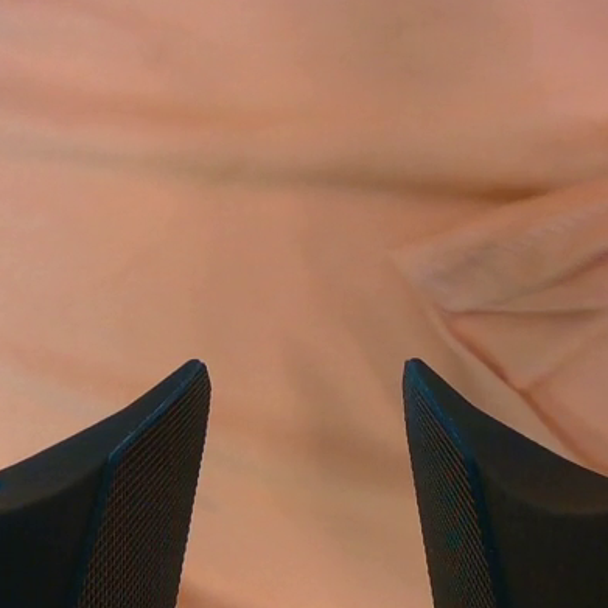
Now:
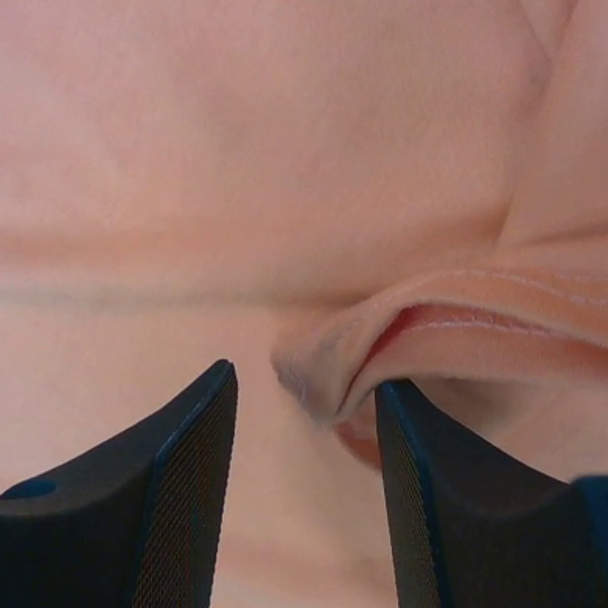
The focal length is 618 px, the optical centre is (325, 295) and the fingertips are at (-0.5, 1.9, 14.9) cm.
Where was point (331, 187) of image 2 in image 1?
[480, 80]
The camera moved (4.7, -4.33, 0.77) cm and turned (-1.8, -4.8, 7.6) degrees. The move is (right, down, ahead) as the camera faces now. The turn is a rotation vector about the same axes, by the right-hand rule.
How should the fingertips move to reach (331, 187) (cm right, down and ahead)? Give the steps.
Match in image 1: (480, 80)
Lens distortion: small
Without the rotation = (480, 80) rotated by (1.8, 4.8, -7.6) degrees = (506, 30)
Disparity in x = 506 − 331 = 175 px
Pixels from centre = 506 − 325 = 181 px
Depth = (focal length × move right − pixels from centre × move ahead) ÷ disparity = (618 × 4.7 − 181 × 0.77) ÷ 175 = (2904.6 − 139.37) ÷ 175 = 2765.23 ÷ 175 = 15.8 cm
Right of the camera = (x − centre x) × depth ÷ focal length = (331 − 325) × 15.8 ÷ 618 = 0.2 cm
Down from the camera = (y − centre y) × depth ÷ focal length = (187 − 295) × 15.8 ÷ 618 = -2.8 cm
From the fingertips = (right, down, depth) − fingertips = (0.2, -2.8, 15.8) − (-0.5, 1.9, 14.9) = (0.7, -4.7, 0.9) cm
Is that point where the fingertips would close? no
